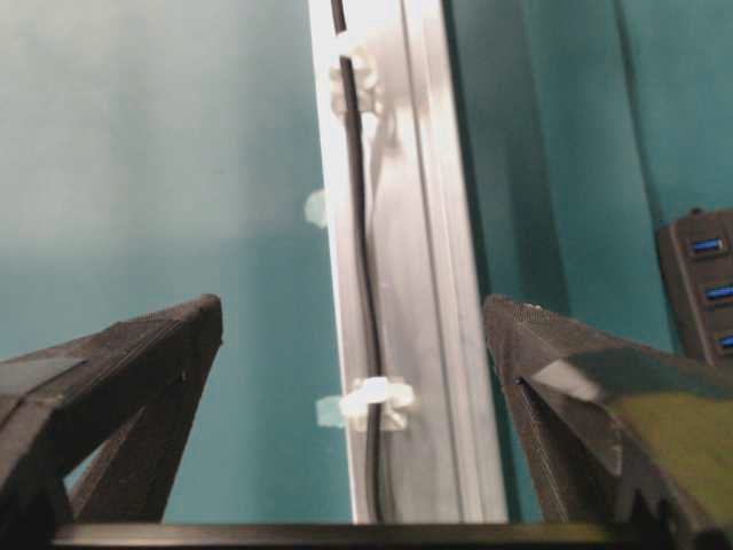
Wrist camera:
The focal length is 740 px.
**Question:** Camera-to-pixel 268,375 range? A rough figure will do. Don't use digits.
**Answer:** Thirteen inches

**Question:** Camera-to-pixel 410,254 range? A rough figure will do. Don't use digits.
**Answer:** Twelve inches

**Question:** Camera-to-pixel 79,249 range? A rough figure will do. Don't use digits.
**Answer:** Thirteen inches

